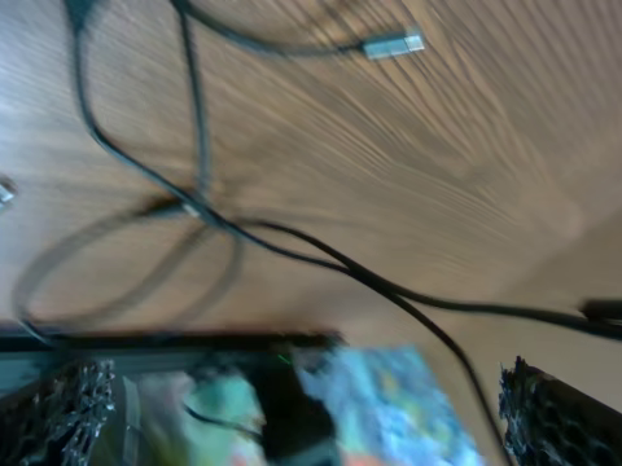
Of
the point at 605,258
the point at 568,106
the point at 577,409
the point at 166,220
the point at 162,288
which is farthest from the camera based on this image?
the point at 605,258

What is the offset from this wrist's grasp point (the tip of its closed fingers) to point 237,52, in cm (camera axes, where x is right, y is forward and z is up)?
(-3.8, 12.8, 13.0)

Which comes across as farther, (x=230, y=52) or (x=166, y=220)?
(x=166, y=220)

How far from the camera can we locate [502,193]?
50.5 centimetres

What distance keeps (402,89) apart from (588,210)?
0.570 meters

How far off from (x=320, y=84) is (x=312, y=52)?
24mm

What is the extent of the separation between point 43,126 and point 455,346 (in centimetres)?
91.4

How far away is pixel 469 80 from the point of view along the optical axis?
31.9cm

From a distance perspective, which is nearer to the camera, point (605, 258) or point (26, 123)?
point (26, 123)

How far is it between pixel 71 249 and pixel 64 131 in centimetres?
9.9

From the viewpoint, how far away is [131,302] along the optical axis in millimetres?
360

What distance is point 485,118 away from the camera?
36.6 cm

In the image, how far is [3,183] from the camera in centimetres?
22.5

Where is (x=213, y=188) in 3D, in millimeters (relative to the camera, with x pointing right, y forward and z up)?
(-68, 295, 31)

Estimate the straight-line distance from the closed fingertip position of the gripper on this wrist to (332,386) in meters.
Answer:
1.125

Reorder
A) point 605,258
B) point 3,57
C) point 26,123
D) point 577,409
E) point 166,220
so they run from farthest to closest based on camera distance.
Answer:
1. point 605,258
2. point 166,220
3. point 26,123
4. point 3,57
5. point 577,409

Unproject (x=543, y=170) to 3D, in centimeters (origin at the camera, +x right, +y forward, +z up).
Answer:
(27.8, 50.1, 7.5)

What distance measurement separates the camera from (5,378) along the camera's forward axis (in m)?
0.325

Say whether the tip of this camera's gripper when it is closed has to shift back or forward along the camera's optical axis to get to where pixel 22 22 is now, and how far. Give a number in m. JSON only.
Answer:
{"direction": "forward", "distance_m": 0.077}

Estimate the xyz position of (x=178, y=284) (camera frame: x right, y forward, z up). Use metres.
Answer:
(-0.117, 0.369, -0.045)

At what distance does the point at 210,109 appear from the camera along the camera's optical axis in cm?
24.4

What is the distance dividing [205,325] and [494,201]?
36.9cm

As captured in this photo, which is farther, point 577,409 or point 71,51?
point 71,51

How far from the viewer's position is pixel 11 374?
32.6 centimetres

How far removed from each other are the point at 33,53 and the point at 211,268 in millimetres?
222

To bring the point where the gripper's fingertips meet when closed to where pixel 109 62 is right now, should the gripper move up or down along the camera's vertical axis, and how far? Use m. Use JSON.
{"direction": "up", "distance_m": 0.115}

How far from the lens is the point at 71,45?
18.7 centimetres
